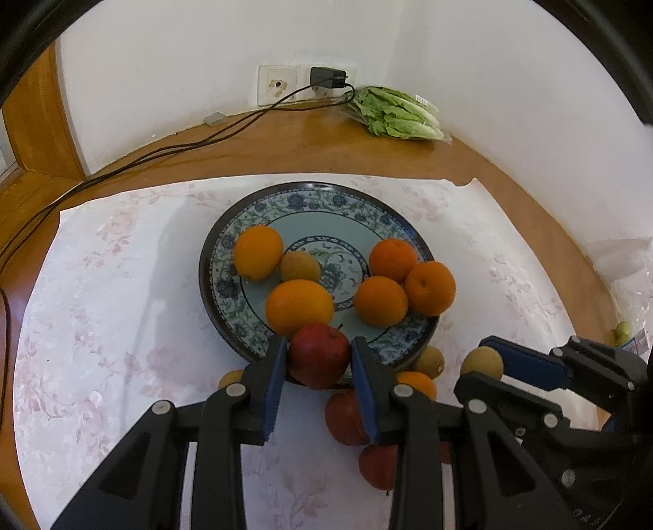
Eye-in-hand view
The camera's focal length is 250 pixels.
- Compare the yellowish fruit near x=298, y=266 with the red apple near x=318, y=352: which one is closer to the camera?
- It looks like the red apple is nearer.
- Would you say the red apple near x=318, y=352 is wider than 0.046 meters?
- No
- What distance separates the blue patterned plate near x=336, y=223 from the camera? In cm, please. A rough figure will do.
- I'd estimate 21 centimeters.
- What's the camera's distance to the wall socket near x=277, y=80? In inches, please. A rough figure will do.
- I'd estimate 14 inches.
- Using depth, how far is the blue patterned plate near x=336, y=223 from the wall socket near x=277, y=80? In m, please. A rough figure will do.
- Estimated: 0.38 meters.
